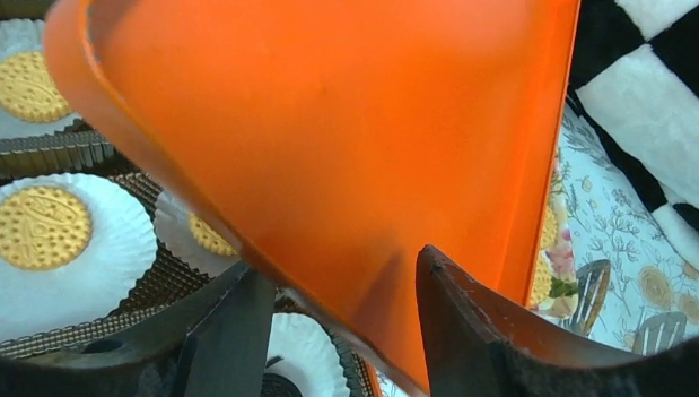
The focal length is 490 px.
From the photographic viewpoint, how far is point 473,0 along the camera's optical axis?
23.3 cm

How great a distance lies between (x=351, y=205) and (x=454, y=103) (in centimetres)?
8.2

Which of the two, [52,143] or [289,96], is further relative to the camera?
[52,143]

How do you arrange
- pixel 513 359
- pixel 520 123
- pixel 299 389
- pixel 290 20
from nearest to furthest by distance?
pixel 513 359 < pixel 290 20 < pixel 520 123 < pixel 299 389

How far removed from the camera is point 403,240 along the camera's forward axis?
0.169 meters

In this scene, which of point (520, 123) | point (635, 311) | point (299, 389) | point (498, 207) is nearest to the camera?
point (498, 207)

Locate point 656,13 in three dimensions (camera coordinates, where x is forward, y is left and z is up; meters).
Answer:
(0.343, -0.218, 0.131)

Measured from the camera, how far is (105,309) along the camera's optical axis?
26.3 centimetres

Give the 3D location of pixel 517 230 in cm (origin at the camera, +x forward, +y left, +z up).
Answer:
(23.5, -8.1, -1.5)

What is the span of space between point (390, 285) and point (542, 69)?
7.92 inches

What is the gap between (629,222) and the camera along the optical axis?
45.3 cm

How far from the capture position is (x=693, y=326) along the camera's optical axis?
0.430 m

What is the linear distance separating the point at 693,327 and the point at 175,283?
1.433ft

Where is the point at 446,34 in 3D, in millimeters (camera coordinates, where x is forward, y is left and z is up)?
(207, -41, 70)

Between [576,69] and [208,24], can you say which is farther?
[576,69]

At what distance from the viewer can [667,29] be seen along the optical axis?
343 mm

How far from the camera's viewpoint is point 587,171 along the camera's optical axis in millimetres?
460

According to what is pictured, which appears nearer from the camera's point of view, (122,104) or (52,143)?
(122,104)

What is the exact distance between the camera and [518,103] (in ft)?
0.857

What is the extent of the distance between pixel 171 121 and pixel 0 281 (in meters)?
0.218

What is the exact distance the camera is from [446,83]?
0.203 m

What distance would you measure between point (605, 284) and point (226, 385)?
0.375m

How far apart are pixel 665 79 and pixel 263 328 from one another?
0.369 meters
